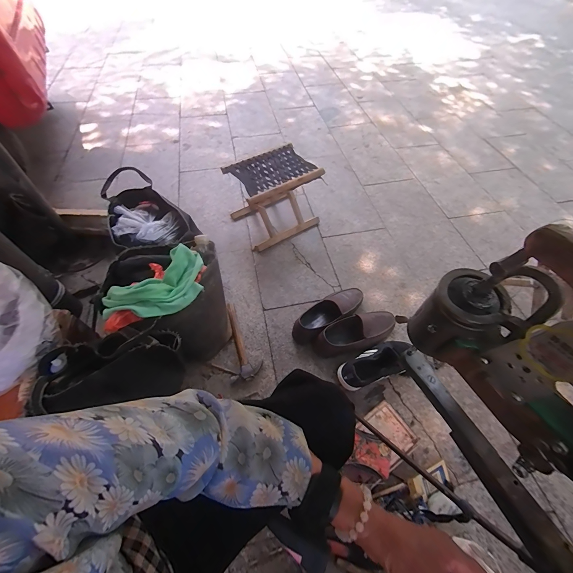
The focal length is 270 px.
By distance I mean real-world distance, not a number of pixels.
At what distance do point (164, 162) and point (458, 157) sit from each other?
1564mm

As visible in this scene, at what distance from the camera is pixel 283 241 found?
1105 mm

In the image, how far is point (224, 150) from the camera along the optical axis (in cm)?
148.4

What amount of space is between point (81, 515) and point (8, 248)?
0.831m

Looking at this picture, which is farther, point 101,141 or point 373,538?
point 101,141

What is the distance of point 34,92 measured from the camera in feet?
3.453

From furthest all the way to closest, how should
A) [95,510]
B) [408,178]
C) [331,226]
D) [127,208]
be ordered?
[408,178] → [331,226] → [127,208] → [95,510]

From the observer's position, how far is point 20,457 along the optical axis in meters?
0.149

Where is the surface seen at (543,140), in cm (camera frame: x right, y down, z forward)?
(144.0, -81.6, 151.7)

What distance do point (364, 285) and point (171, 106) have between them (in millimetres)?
1743

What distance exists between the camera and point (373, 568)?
1.847 ft

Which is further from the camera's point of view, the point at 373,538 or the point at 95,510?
the point at 373,538

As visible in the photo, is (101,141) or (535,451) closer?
(535,451)

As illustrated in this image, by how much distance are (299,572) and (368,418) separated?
348 millimetres

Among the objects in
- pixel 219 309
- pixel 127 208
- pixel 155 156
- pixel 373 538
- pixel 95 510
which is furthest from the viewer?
pixel 155 156

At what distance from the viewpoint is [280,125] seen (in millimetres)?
1606

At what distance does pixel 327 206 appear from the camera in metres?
1.235

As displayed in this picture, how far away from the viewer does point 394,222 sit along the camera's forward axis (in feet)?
3.887

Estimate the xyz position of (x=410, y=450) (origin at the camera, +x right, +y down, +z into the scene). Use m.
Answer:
(0.309, 0.409, 0.677)

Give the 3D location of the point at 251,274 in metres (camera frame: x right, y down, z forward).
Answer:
(-0.133, -0.045, 1.023)

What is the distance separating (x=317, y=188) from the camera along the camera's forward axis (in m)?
1.309

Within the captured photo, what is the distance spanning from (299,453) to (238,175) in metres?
0.911

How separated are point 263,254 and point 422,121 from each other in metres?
1.341
